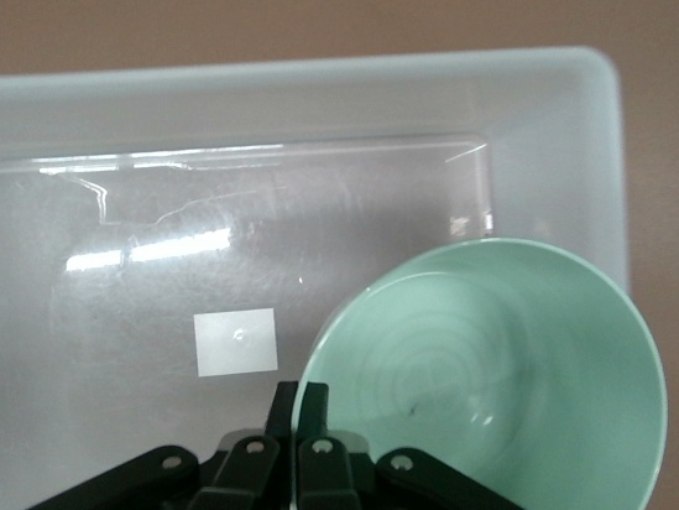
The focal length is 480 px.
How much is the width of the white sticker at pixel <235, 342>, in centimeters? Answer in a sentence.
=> The white sticker at pixel <235, 342> measures 4.6 centimeters across.
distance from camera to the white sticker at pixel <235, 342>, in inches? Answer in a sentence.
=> From where the picture was taken, the white sticker at pixel <235, 342> is about 11.0 inches away.
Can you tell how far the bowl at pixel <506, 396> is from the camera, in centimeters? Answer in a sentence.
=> Along the camera's viewing axis, the bowl at pixel <506, 396> is 19.8 centimeters out.
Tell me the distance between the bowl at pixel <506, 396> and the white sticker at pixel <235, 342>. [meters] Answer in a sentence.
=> Measured point to point, the bowl at pixel <506, 396> and the white sticker at pixel <235, 342> are 0.151 meters apart.
